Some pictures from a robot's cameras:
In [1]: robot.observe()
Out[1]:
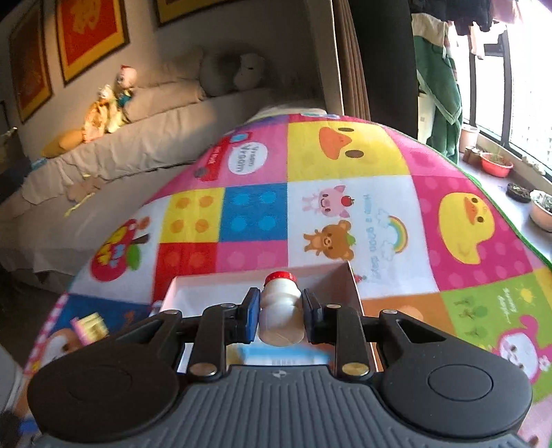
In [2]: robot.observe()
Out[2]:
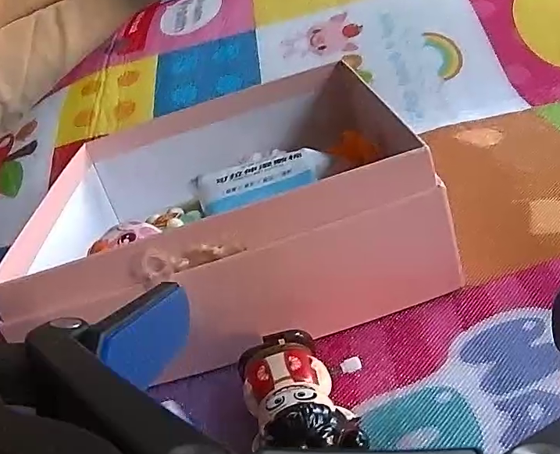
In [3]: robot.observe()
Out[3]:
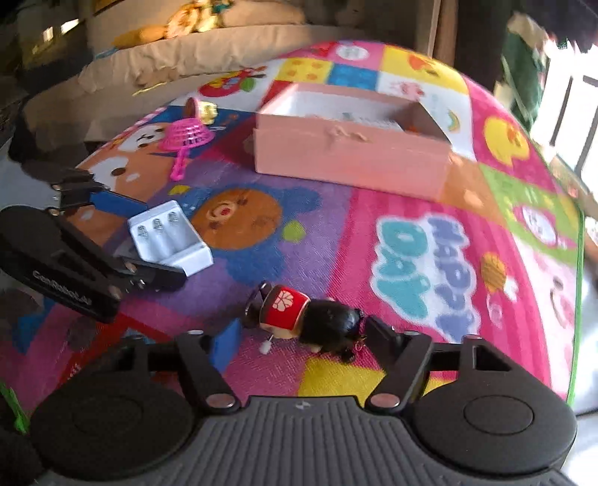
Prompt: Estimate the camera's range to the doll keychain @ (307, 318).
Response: ~5.2 in

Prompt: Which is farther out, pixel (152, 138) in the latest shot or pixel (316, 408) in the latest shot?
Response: pixel (152, 138) in the latest shot

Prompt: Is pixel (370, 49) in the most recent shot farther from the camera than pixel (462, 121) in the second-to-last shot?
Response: yep

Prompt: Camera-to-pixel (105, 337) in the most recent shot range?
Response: ~5.7 in

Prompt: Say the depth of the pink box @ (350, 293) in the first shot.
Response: ~9.6 in

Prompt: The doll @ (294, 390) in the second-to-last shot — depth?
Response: ~7.2 in

